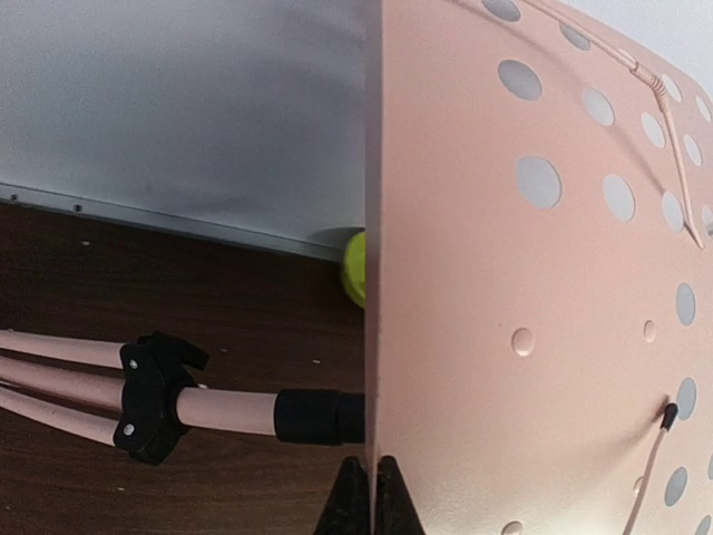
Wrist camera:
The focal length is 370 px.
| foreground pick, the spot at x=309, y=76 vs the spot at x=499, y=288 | The spot at x=499, y=288. |
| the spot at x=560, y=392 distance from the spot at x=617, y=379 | 3.0 cm. |
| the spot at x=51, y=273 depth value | 31.6 cm. |
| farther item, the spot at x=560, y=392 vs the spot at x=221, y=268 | The spot at x=221, y=268. |
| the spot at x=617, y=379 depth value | 11.6 cm. |
